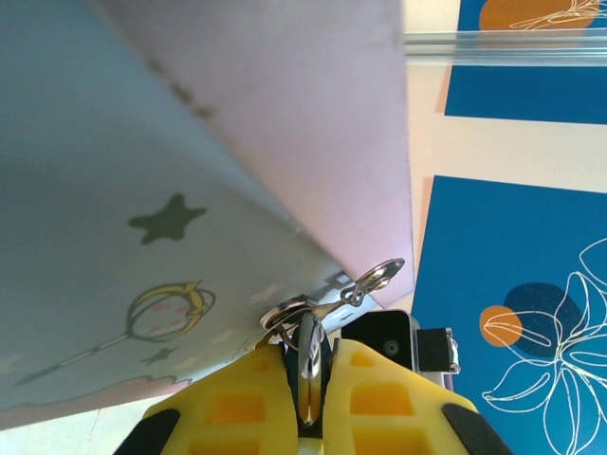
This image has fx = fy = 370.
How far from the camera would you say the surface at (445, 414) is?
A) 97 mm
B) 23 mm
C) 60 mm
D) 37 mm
C
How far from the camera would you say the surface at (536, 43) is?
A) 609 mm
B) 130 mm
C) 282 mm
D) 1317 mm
A
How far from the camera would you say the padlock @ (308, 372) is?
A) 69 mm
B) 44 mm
A
